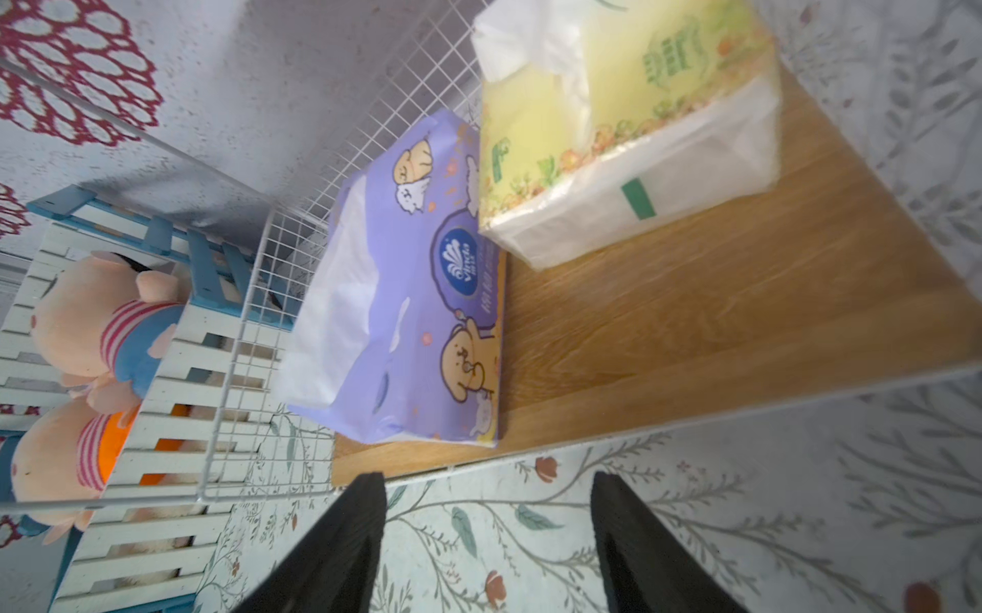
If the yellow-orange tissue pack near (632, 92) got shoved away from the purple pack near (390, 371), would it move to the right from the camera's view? yes
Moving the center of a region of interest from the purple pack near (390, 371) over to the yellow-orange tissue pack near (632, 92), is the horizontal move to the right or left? right
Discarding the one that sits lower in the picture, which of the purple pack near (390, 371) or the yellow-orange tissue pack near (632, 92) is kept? the yellow-orange tissue pack
